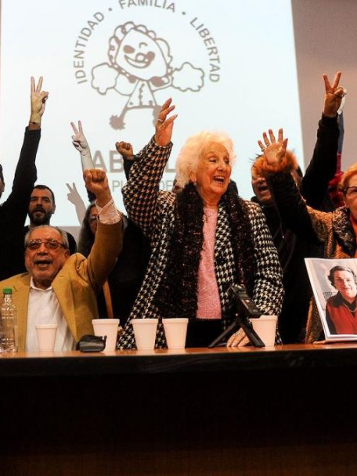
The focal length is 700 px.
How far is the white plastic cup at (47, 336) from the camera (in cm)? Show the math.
Endpoints: (46, 323), (46, 352)
Physical span ≈ 8.3 cm
Apparent span = 352 - 323 = 29 px
Depth = focal length · physical span / apparent span = 700 · 8.3 / 29 = 200.3 cm
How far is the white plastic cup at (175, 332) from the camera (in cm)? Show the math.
Endpoints: (175, 318), (175, 350)
Physical span ≈ 8.9 cm
Apparent span = 350 - 318 = 32 px
Depth = focal length · physical span / apparent span = 700 · 8.9 / 32 = 194.7 cm
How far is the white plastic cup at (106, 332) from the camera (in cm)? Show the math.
Endpoints: (107, 318), (107, 351)
Physical span ≈ 9.4 cm
Apparent span = 351 - 318 = 33 px
Depth = focal length · physical span / apparent span = 700 · 9.4 / 33 = 199.4 cm
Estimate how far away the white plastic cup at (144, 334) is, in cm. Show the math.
Endpoints: (144, 318), (144, 350)
Physical span ≈ 9.0 cm
Apparent span = 350 - 318 = 32 px
Depth = focal length · physical span / apparent span = 700 · 9.0 / 32 = 196.9 cm
